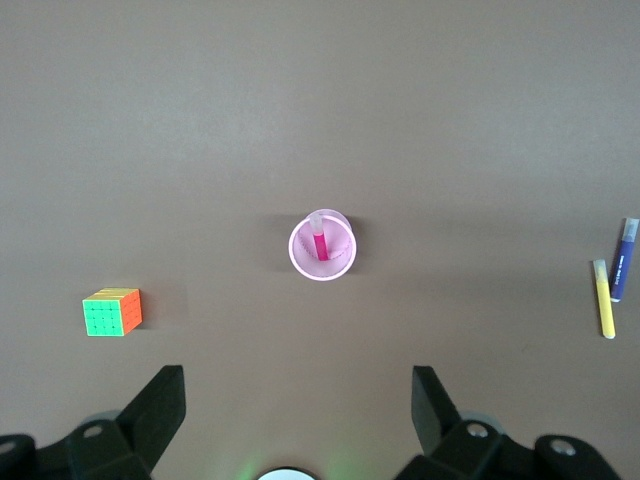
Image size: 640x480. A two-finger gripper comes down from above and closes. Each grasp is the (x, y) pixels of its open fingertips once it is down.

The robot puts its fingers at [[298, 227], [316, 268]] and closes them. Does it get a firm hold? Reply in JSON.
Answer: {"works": false, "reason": "too_narrow"}

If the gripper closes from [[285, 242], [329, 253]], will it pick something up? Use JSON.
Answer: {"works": true}

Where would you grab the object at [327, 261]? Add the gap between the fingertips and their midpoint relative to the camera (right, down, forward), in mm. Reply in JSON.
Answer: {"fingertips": [[290, 265], [312, 205]], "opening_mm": 90, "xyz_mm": [-30, -11, 535]}

